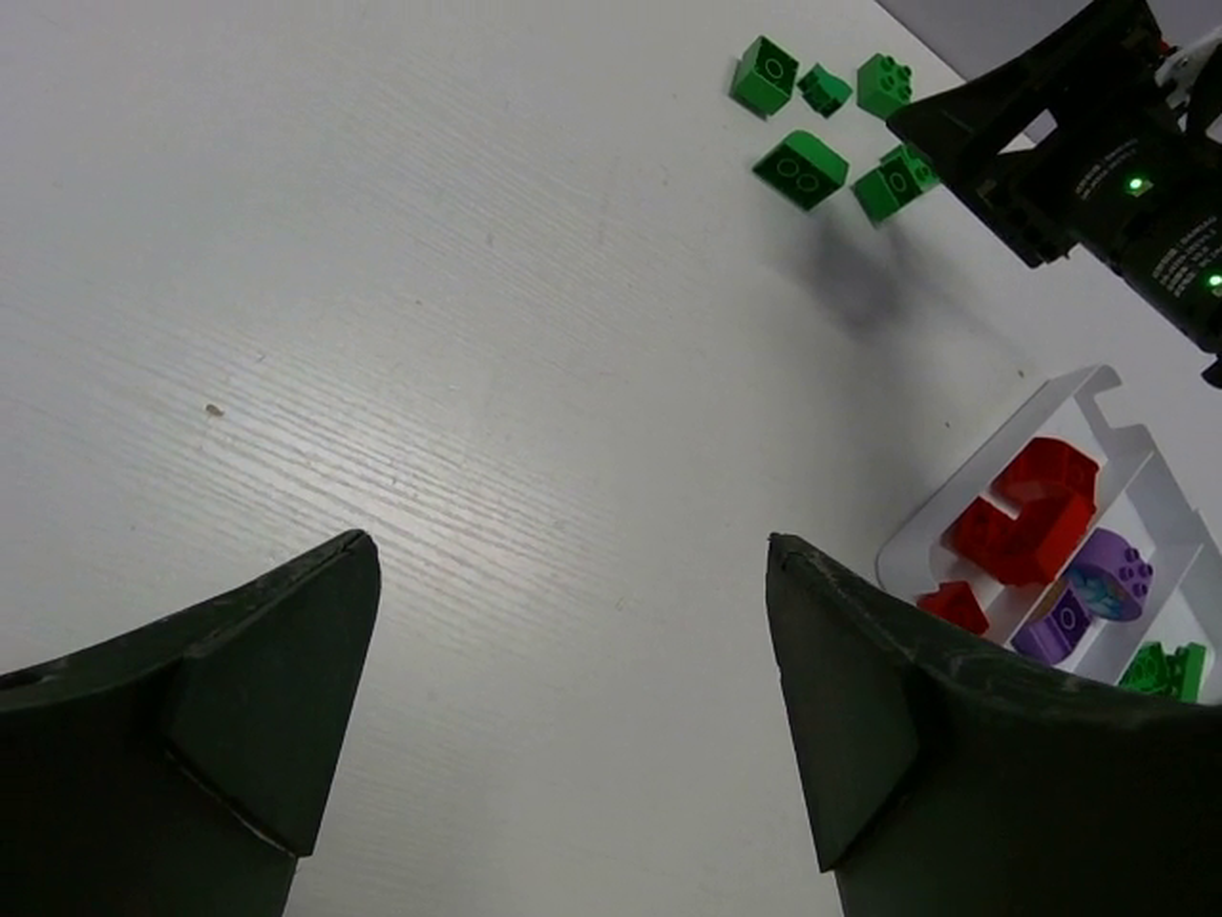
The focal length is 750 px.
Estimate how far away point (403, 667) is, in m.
0.316
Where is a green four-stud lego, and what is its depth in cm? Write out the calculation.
Pixel: (884, 81)
Edges: (858, 86), (909, 86)
Span in pixels = 909 - 858 = 51 px
Physical span: about 3.5 cm
Distance from the camera = focal length * physical span / span in pixels = 750 * 3.5 / 51 = 51.5 cm
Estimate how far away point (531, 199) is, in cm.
38.9
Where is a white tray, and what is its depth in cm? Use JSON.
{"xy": [1142, 505], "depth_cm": 56.8}
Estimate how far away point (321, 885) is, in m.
0.287
